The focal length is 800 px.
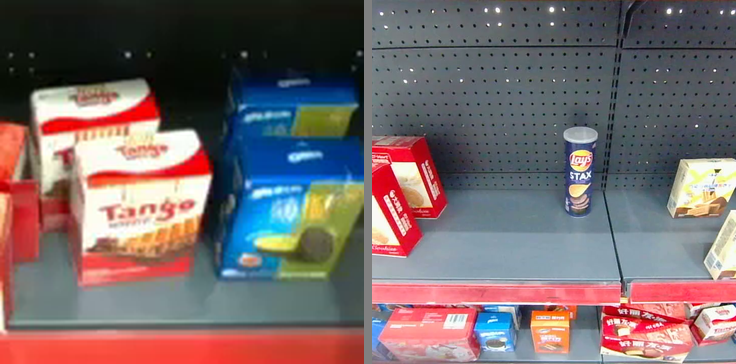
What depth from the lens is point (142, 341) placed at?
0.587m

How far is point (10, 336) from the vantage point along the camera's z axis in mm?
571

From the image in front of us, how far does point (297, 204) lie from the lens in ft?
1.847

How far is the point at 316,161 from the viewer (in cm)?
56.1

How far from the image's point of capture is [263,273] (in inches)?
24.33

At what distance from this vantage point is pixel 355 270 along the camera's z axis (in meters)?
0.640

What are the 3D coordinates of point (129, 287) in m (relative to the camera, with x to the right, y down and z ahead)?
(-0.042, 0.077, 0.601)

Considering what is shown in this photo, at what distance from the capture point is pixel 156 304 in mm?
595

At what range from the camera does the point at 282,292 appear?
0.618 m

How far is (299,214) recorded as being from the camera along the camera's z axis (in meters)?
0.572
